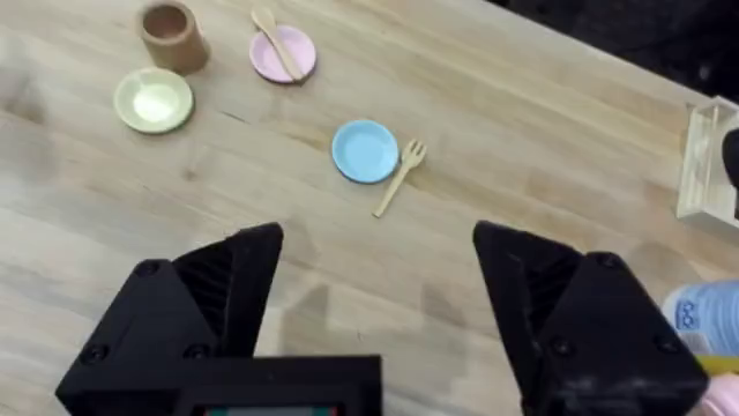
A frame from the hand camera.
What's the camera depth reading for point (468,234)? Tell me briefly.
Approximately 49.9 centimetres.
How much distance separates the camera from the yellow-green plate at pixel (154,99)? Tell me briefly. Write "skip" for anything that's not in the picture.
Depth: 47.4 centimetres.
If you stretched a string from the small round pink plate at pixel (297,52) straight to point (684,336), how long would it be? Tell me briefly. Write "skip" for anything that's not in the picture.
The distance is about 56.2 centimetres.
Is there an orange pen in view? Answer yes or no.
No
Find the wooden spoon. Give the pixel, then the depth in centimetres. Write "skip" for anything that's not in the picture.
(275,41), 51.9 centimetres
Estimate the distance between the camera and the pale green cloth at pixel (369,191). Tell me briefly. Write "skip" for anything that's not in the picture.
skip
